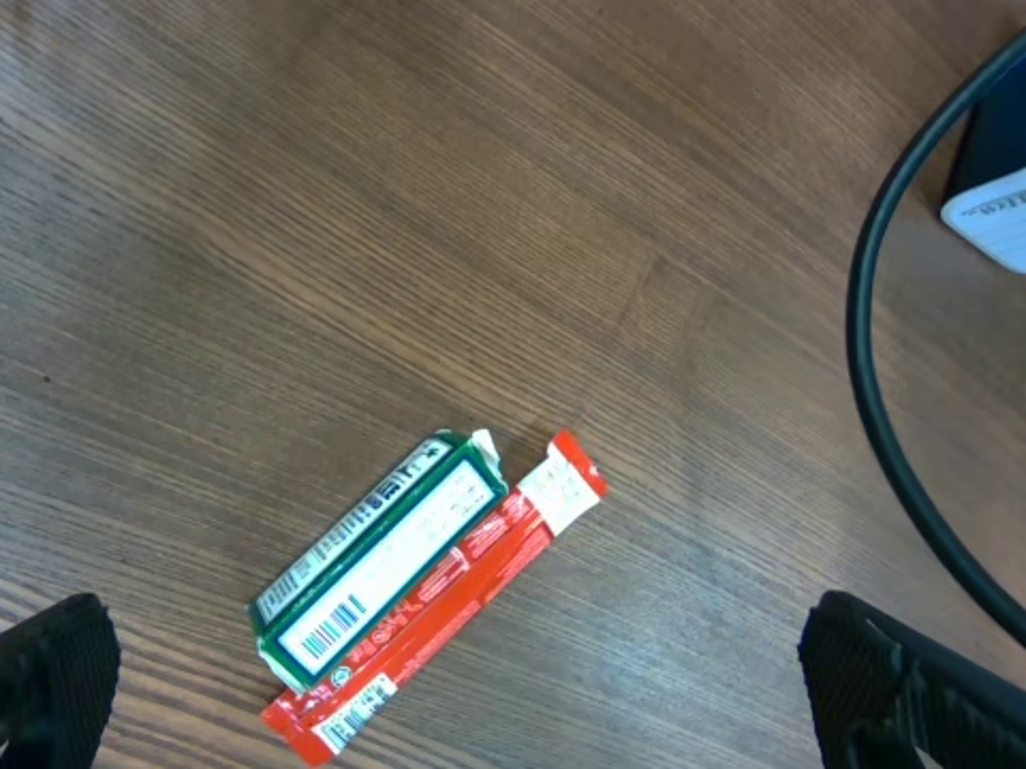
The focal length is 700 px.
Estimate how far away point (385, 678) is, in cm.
25.3
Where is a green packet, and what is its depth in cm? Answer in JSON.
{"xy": [325, 601], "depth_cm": 22.0}
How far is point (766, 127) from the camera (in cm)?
32.3
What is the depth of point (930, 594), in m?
0.366
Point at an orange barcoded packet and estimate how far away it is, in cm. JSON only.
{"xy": [317, 718], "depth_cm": 24.6}
